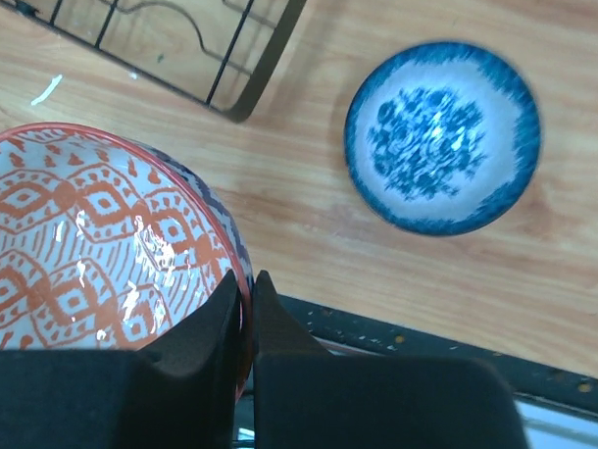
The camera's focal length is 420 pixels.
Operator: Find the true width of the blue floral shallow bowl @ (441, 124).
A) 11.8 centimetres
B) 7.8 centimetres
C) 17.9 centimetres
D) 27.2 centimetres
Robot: A
